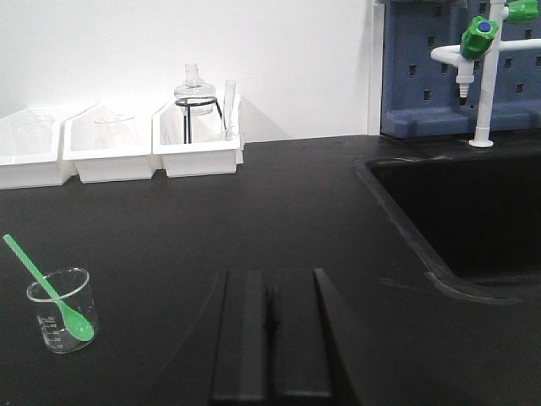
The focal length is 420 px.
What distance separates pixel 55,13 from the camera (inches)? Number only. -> 33.5
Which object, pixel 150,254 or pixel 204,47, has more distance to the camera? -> pixel 204,47
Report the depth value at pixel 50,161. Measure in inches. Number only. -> 28.6
